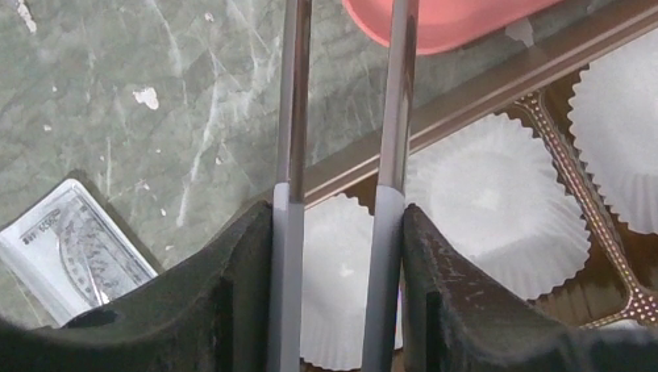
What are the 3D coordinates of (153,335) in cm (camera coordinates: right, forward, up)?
(-2.0, 6.9, -1.7)

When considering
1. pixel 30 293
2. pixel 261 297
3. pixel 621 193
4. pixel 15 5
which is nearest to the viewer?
pixel 261 297

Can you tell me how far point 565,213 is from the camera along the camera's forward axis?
237 millimetres

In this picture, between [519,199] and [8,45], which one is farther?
[8,45]

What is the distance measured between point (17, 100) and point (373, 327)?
0.257 metres

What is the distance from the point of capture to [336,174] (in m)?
0.220

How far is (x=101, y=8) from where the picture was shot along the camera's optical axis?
269 millimetres

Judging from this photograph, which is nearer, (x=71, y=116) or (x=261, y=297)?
(x=261, y=297)

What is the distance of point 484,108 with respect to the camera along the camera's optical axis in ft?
0.614

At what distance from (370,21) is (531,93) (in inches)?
3.01

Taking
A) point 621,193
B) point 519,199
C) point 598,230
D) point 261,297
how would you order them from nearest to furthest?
point 261,297, point 598,230, point 621,193, point 519,199

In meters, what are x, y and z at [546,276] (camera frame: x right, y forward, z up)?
(0.096, 0.246, -0.040)

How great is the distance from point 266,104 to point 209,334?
192 millimetres

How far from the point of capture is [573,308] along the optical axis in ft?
0.750

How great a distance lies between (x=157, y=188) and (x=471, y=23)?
0.179 meters

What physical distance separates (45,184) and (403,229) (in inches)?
10.00

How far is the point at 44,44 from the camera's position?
0.934 ft

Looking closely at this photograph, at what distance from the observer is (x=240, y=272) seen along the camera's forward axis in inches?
4.07

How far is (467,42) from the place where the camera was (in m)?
0.234

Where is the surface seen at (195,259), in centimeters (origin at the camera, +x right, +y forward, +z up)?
(-2.4, 10.6, -1.3)

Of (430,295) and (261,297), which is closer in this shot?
(430,295)

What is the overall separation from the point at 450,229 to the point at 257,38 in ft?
0.411

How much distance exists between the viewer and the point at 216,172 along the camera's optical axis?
0.948 ft
